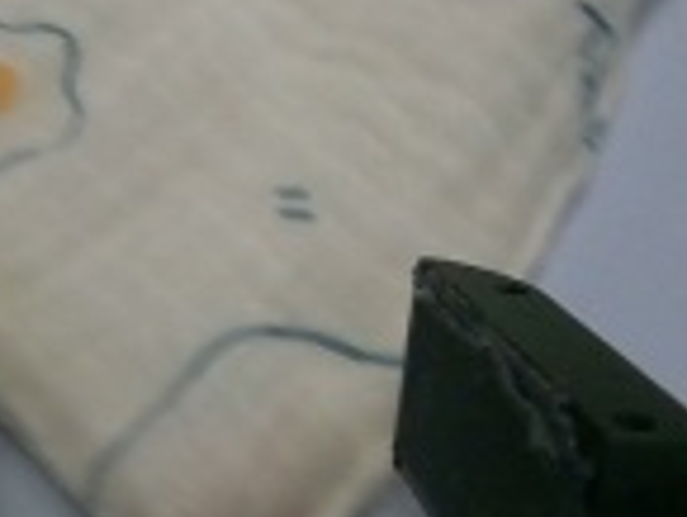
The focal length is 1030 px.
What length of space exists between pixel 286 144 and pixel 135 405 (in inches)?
1.78

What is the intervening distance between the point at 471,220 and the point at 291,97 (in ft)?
0.10

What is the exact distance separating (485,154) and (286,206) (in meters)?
0.03

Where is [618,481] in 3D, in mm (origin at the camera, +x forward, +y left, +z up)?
(77, -19, -16)

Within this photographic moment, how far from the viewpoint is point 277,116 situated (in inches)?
5.79

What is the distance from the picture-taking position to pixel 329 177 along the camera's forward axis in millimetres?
143

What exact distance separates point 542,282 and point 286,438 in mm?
43

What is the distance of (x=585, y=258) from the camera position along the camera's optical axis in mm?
144

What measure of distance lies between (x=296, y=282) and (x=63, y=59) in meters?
0.05

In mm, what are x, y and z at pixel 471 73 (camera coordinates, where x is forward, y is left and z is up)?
(157, -17, 26)

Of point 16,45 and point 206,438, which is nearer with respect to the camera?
point 206,438

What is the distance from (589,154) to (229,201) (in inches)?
2.03

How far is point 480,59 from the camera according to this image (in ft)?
0.52

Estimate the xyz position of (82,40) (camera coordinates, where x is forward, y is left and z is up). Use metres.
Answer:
(0.147, 0.037, 0.031)

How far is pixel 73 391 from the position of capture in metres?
0.12

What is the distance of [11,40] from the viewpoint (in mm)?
144

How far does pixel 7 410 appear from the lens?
114 mm

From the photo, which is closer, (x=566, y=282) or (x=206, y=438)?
(x=206, y=438)

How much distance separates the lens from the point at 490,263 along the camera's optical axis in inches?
5.58

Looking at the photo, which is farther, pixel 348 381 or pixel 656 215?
pixel 656 215

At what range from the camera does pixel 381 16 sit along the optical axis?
16.1 cm
